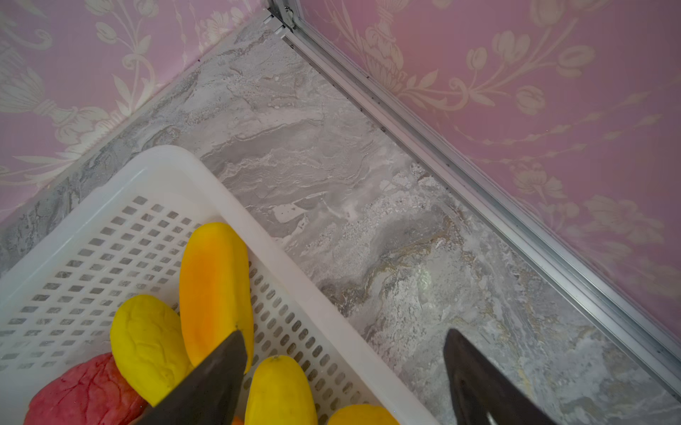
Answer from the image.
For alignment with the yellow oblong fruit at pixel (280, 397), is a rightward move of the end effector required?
no
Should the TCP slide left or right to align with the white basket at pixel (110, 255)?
left
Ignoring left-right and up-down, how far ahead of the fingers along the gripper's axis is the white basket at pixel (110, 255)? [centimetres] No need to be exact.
10 centimetres
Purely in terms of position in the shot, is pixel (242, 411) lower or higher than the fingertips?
lower
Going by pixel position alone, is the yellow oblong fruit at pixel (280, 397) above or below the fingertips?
below
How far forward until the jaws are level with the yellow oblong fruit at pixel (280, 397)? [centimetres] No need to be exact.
4 centimetres
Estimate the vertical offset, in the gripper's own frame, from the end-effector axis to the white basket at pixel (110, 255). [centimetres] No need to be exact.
3 centimetres down
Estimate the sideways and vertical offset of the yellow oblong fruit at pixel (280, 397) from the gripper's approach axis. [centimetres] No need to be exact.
4 centimetres to the left / 11 centimetres down
